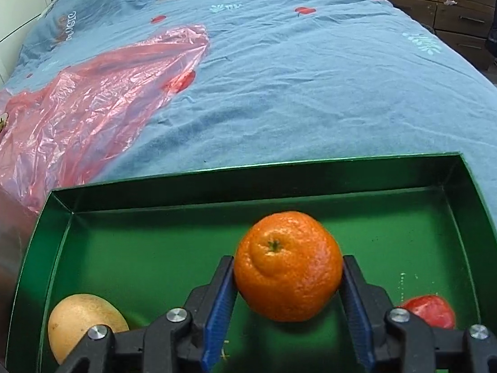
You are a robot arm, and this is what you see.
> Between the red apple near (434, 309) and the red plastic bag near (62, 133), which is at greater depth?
The red plastic bag
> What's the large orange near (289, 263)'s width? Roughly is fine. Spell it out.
Four centimetres
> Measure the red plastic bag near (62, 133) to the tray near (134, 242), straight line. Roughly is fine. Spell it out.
Twenty-one centimetres
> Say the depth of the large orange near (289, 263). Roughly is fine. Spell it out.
Nine centimetres
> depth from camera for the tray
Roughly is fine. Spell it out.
Sixteen centimetres
